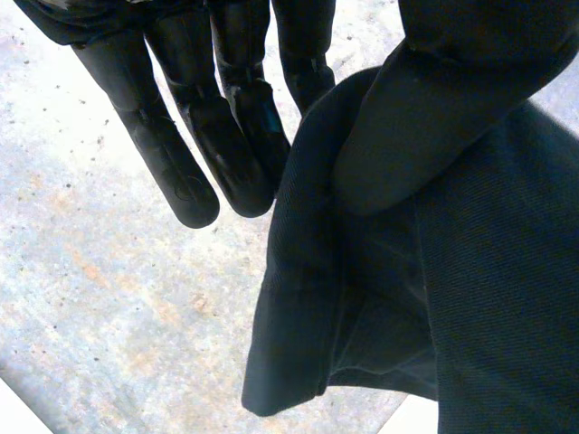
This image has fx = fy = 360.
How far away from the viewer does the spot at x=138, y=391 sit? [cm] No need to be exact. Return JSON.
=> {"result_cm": 63}
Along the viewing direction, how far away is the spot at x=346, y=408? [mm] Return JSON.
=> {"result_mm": 665}
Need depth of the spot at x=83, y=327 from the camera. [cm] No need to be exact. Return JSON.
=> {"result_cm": 64}
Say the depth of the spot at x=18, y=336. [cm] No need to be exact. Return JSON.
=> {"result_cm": 62}
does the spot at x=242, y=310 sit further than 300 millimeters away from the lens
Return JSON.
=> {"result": true}
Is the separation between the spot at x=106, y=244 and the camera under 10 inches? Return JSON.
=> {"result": false}
